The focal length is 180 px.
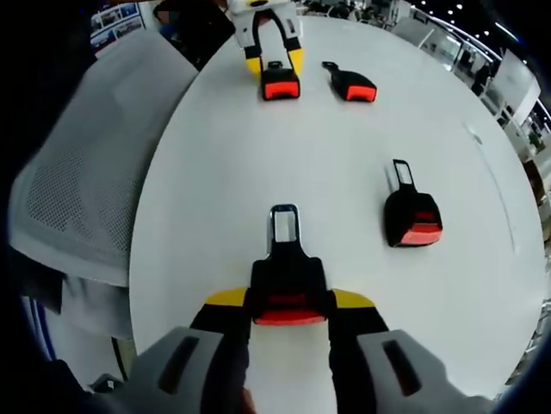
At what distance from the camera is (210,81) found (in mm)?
263

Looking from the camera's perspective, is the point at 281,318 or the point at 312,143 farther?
the point at 312,143

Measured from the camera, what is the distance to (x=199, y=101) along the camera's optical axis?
0.236 meters

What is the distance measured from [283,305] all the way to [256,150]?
0.148m

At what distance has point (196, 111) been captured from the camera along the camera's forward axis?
22.3 centimetres

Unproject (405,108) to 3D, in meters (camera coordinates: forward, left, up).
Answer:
(0.213, -0.202, 0.168)

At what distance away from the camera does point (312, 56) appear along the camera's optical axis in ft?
0.956

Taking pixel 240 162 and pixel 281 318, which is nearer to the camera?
pixel 281 318

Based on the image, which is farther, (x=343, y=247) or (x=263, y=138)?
(x=263, y=138)

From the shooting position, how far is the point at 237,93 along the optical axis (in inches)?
9.16

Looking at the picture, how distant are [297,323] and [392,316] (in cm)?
8.6

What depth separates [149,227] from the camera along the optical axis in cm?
15.6

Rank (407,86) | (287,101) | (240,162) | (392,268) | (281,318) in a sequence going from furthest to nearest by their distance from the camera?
(407,86) → (287,101) → (240,162) → (392,268) → (281,318)

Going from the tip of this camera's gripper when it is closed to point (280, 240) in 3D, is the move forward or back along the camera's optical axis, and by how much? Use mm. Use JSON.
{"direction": "forward", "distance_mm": 19}

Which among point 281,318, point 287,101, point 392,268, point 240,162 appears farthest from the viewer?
point 287,101

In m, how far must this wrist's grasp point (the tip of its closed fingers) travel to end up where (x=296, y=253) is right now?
0.032

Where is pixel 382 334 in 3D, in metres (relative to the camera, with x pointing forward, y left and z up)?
(0.056, -0.043, -0.052)

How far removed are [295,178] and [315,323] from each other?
12.5 cm

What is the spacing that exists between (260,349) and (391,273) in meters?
0.124

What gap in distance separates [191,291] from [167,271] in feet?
0.106

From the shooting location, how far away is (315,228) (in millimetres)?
148

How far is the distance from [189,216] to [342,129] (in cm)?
18.9

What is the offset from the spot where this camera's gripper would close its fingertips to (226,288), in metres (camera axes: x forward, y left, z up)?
(0.007, 0.048, 0.000)

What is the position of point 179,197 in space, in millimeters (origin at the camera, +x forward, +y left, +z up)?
(167, 105, 14)

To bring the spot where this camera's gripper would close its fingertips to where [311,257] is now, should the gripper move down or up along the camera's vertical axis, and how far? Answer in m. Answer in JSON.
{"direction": "up", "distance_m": 0.028}

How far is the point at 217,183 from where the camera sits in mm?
169

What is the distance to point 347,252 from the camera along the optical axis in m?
0.139
